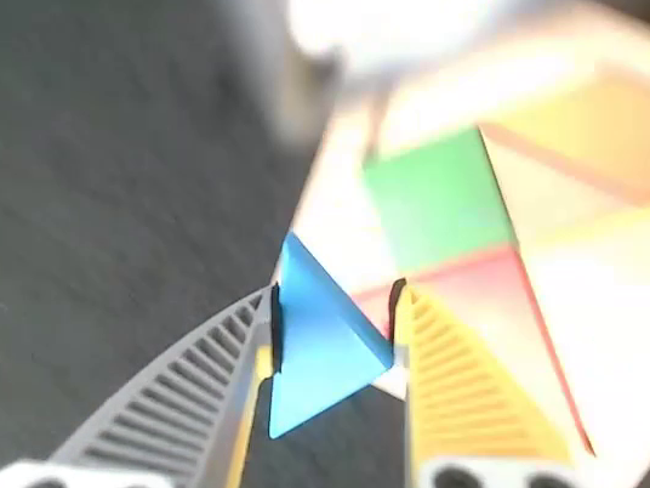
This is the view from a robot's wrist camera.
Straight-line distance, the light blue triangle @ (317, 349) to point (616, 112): 100 mm.
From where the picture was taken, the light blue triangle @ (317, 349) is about 124 mm away.
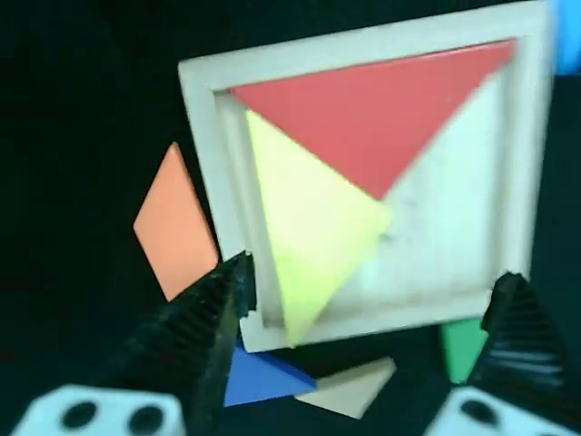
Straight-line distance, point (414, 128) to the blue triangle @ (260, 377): 126 mm.
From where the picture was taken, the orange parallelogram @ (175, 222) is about 155 mm away.
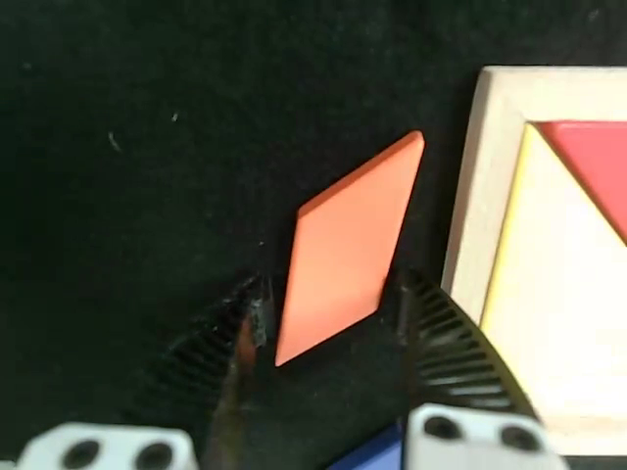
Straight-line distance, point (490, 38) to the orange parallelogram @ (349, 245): 61 mm.
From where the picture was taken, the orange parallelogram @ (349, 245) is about 122 mm away.
